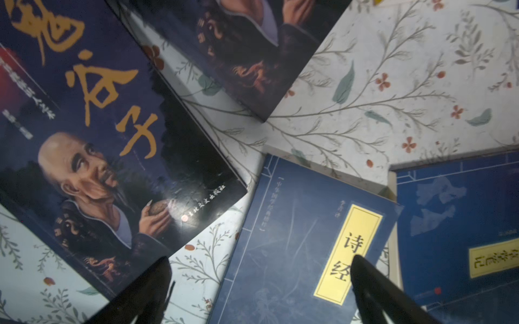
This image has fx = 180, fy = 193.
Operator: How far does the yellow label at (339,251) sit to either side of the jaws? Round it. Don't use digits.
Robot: Eight centimetres to the right.
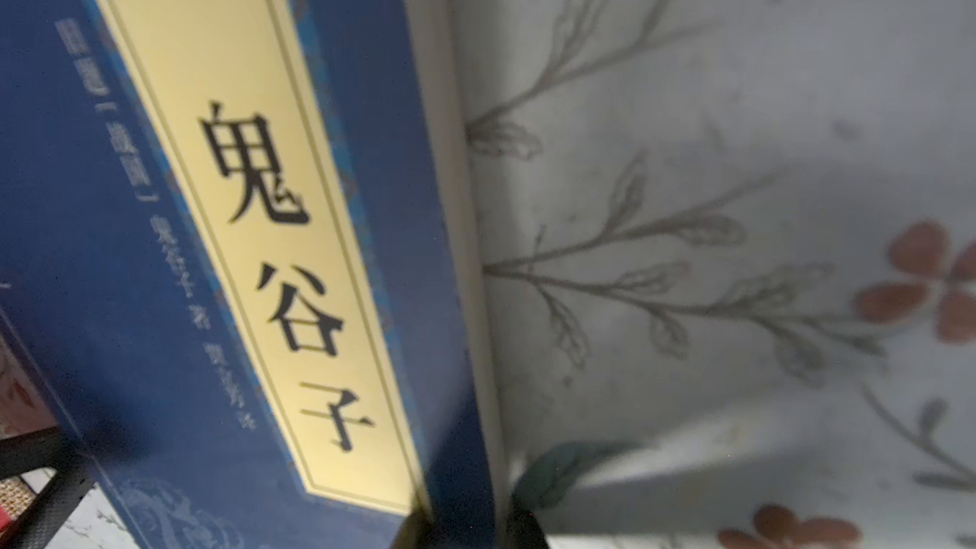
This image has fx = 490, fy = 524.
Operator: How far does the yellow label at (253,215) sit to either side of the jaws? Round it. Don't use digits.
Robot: Three centimetres to the left.
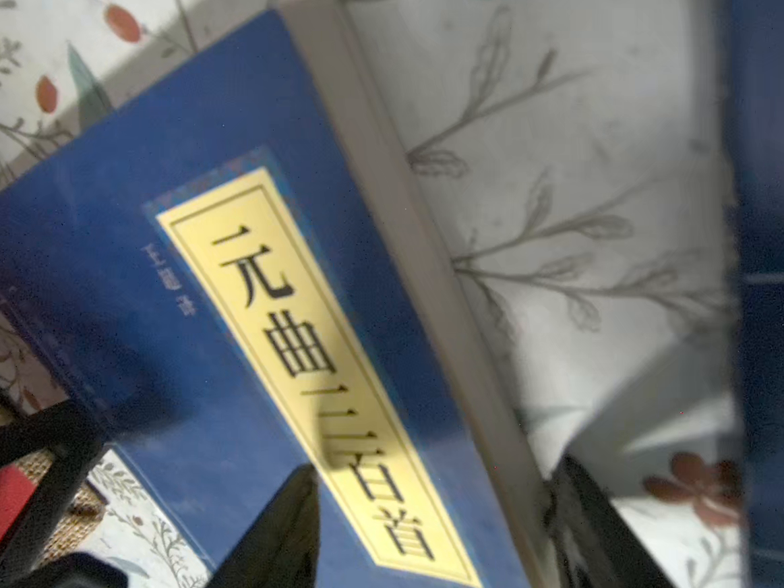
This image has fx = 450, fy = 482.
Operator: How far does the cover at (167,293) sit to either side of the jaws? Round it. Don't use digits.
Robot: Five centimetres to the left.
